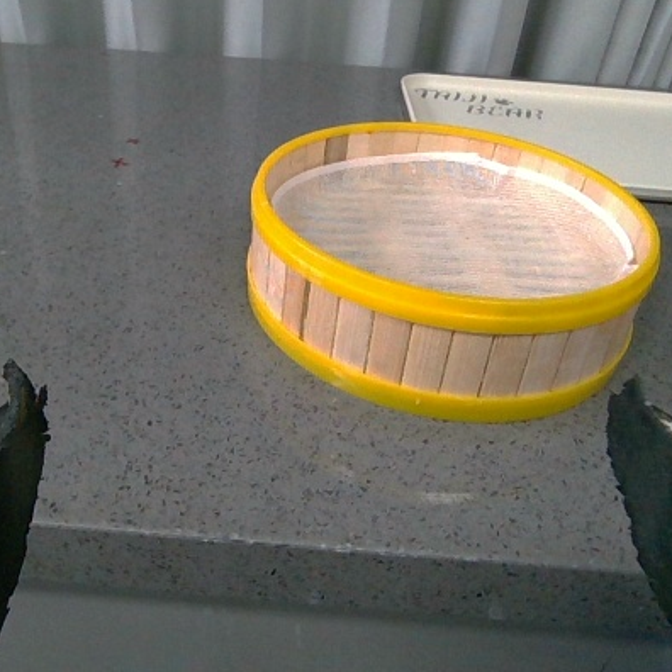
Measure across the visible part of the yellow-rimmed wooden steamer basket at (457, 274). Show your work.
Actual size ~ 18.4 cm
Edge pixels: (253, 236), (638, 306)
Apparent size = sqrt((638 - 253)**2 + (306 - 236)**2) = 391 px
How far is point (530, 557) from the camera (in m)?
0.25
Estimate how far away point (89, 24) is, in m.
0.82
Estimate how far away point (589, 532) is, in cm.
26.5
